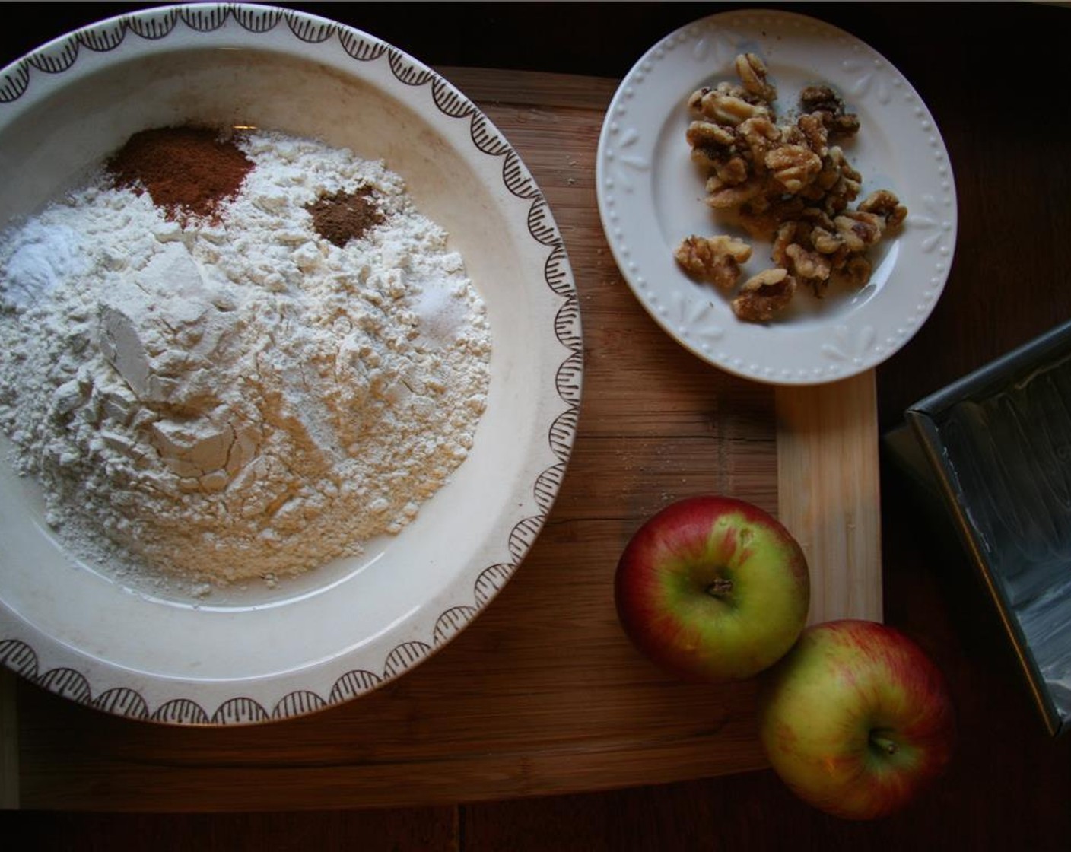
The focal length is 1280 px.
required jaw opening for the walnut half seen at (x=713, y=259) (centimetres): 1.9
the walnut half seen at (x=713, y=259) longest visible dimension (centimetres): 3.0
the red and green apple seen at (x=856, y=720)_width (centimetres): 7.4
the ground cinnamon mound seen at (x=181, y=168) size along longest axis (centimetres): 5.4
